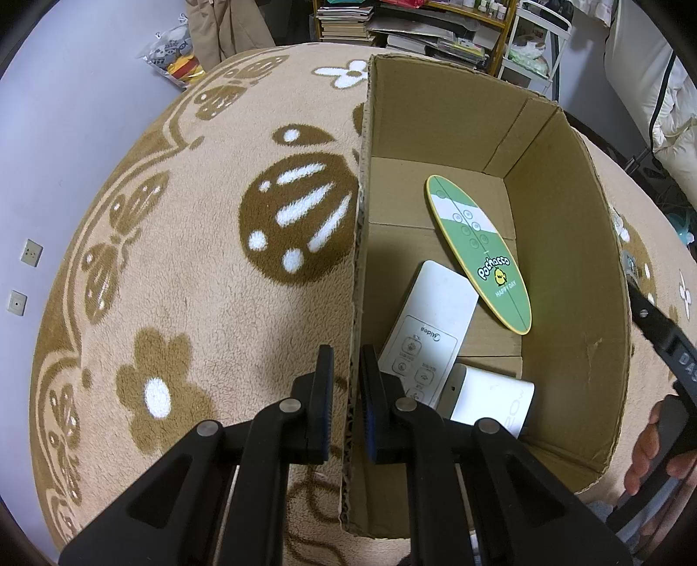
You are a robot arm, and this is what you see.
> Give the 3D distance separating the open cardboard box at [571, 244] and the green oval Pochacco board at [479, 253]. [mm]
approximately 73 mm
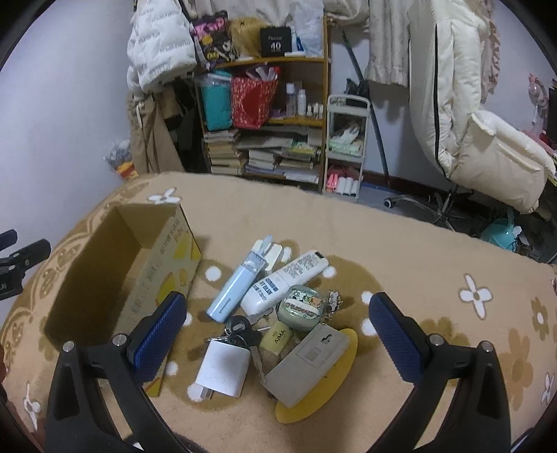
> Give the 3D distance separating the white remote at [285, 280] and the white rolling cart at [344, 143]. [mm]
approximately 855 mm
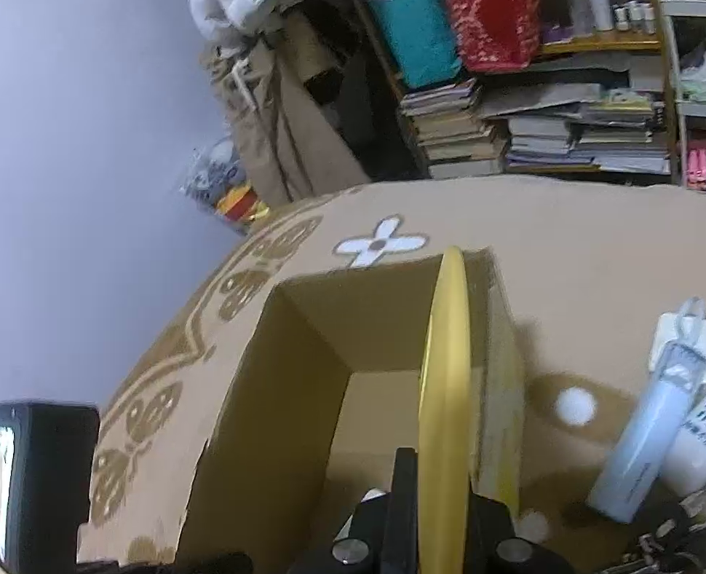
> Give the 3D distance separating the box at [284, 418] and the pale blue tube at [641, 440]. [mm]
approximately 213 mm
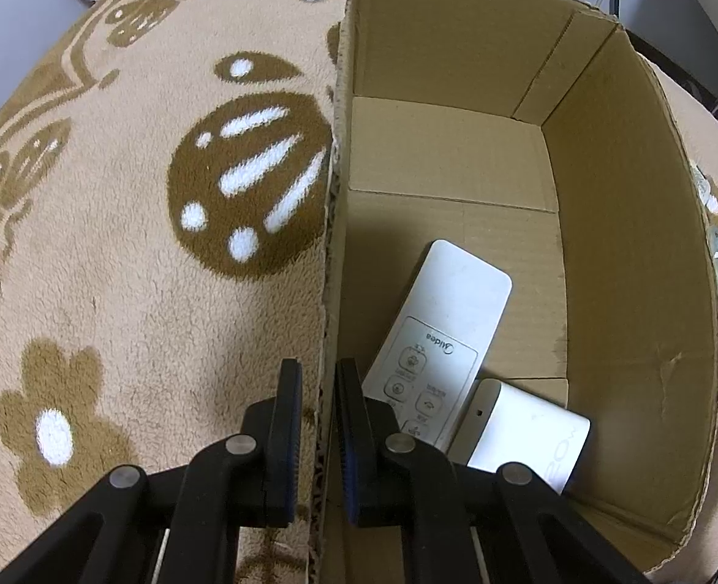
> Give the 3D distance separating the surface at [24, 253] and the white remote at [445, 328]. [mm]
approximately 276 mm
